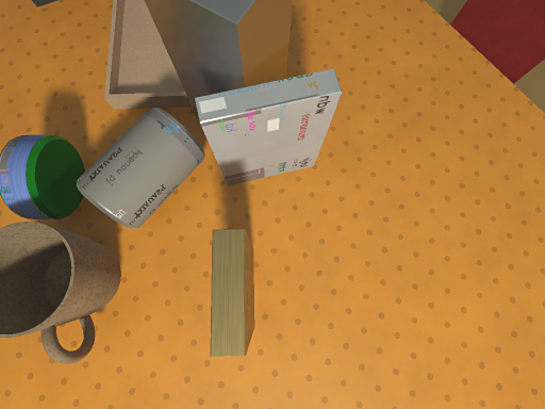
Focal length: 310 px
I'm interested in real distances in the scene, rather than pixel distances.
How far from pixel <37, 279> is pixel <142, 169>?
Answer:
163 mm
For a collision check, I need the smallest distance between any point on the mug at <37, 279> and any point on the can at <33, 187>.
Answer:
17 mm
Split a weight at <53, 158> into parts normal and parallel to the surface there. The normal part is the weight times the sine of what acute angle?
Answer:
0°
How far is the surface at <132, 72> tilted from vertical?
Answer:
90°
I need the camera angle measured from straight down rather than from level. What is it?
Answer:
14°
